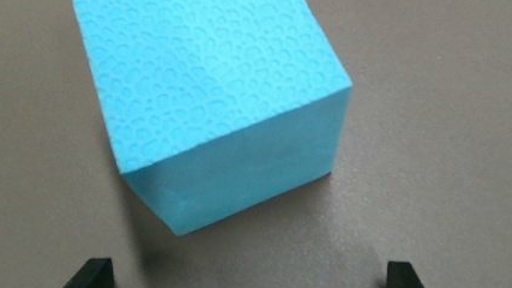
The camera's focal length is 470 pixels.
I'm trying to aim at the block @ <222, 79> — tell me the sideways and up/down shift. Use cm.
0.5 centimetres left and 7.0 centimetres up.

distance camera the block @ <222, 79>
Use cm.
11.8 centimetres.

